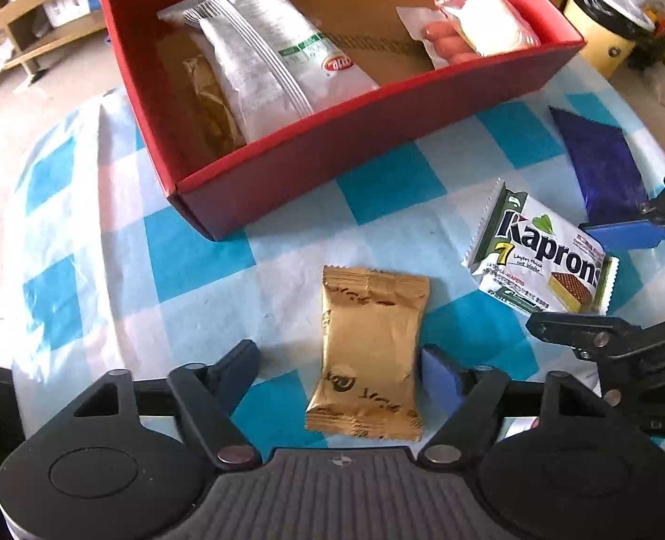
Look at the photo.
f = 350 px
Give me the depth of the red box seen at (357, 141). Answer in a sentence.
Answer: The depth is 15.8 centimetres.
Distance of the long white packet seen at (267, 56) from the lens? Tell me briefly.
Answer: Depth: 14.0 centimetres.
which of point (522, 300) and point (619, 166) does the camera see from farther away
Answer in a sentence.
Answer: Point (619, 166) is further.
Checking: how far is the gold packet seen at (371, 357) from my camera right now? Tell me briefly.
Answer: Somewhere near 14.8 centimetres.
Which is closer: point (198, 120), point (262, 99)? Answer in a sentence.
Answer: Point (262, 99) sits closer.
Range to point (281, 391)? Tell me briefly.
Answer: 15.1 centimetres.
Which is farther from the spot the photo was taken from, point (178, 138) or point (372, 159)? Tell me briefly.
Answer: Point (372, 159), by depth.
